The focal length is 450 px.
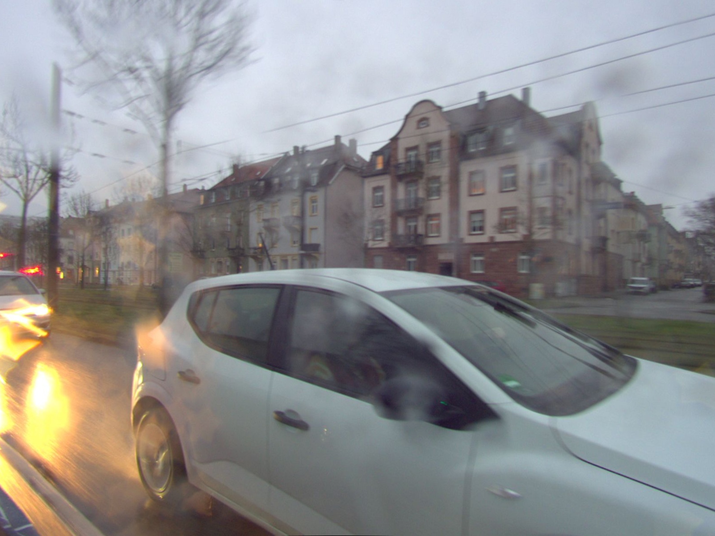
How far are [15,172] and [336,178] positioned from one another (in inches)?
1427

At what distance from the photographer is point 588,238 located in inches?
1652

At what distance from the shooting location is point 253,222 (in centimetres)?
5929

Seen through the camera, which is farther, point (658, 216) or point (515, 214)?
point (515, 214)

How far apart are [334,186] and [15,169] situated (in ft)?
119

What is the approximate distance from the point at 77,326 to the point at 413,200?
3569cm

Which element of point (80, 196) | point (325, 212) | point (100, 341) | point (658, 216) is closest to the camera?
point (100, 341)

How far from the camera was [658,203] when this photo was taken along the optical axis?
1223 centimetres

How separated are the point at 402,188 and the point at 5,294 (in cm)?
3738

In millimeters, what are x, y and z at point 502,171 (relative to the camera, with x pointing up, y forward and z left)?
(7968, 38201, -12234)

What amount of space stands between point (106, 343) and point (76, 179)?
13.2 metres

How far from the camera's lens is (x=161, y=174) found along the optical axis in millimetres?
10410

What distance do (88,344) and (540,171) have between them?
35188 mm

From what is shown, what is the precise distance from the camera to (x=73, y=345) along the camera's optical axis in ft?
30.4

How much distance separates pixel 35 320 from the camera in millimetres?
10283

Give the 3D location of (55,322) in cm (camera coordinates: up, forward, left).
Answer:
(-151, 1248, 865)

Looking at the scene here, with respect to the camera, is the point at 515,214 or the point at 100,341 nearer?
the point at 100,341

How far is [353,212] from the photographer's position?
178 feet

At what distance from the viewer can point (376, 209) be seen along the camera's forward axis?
46520 millimetres

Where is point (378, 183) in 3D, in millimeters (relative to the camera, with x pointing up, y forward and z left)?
(8559, 46377, -2177)

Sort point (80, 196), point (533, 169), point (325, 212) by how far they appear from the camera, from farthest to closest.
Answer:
point (325, 212) → point (80, 196) → point (533, 169)

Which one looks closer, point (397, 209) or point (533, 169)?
point (533, 169)

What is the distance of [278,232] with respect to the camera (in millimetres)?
55957
